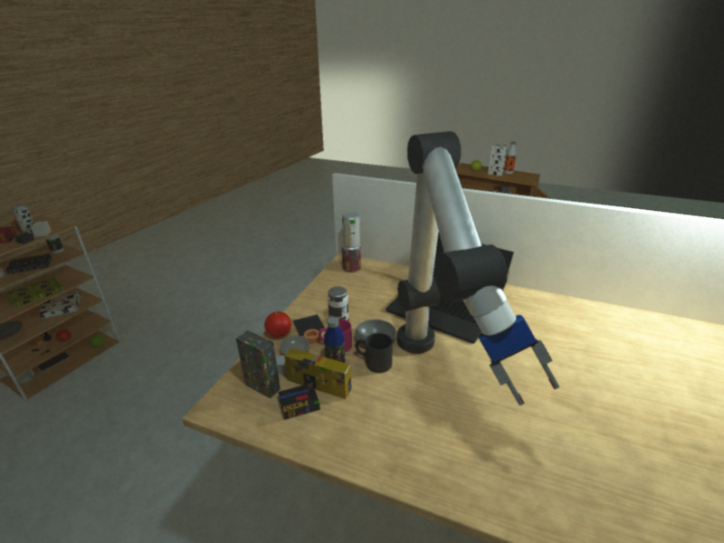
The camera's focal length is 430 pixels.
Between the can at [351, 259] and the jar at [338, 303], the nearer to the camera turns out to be the jar.
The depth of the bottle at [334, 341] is 117 cm.
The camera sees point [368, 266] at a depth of 175 cm.
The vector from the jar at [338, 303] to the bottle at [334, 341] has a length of 19 cm.
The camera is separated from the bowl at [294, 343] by 134 cm.
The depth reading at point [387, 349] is 120 cm.
